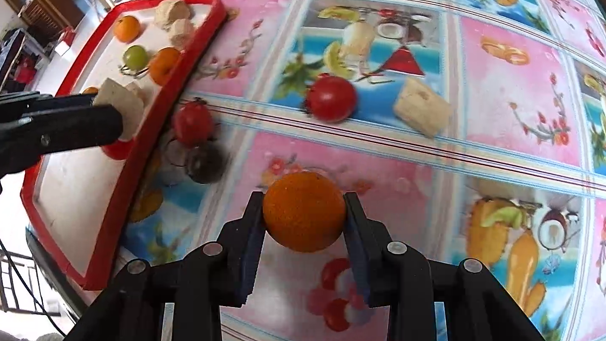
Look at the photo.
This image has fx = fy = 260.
### Suppose a haze effect is added that grows stronger toward the bottom of the picture; which of the green fruit at [136, 58] or the orange at [303, 206] looks hazier?
the orange

### With y measured upward from the image's bottom edge, is the y of the green fruit at [136, 58] less than the y of the orange at [303, 206]?
no

### If each half of the frame held a separate inventory, which half's inventory, right or left, would be missing the green fruit at [136, 58]?
right

### Which fits the blank to make this false, closer to or farther from: 'the green fruit at [136, 58] is ___ the camera than the orange at [303, 206]'?
closer to

### Which edge of the photo, right or left, is the green fruit at [136, 58] farther from?
right

